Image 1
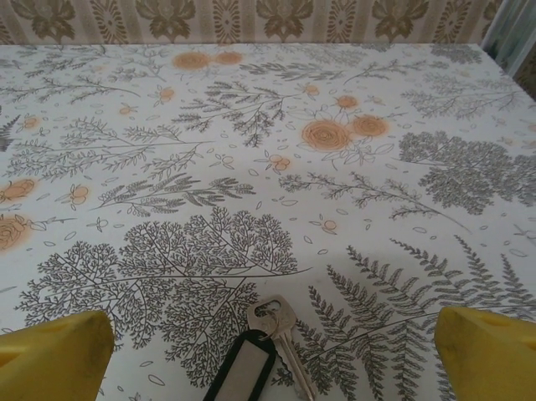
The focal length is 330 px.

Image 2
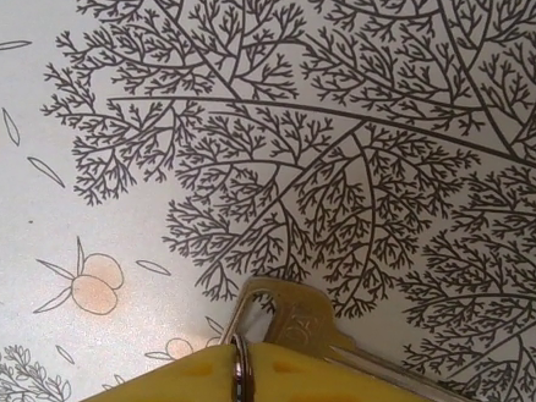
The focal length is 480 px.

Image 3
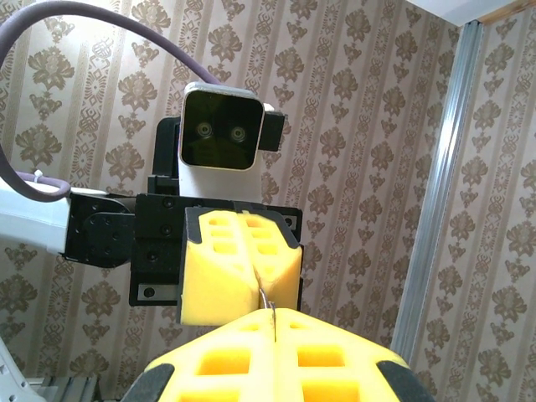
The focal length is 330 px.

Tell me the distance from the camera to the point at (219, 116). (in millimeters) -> 175
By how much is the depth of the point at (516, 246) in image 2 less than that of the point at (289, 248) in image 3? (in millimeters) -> 54
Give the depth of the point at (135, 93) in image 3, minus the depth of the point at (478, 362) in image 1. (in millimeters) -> 527
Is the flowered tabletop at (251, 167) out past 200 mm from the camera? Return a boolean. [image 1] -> true
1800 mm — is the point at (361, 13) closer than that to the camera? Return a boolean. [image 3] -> true
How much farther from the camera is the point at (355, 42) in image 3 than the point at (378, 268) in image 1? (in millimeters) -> 546
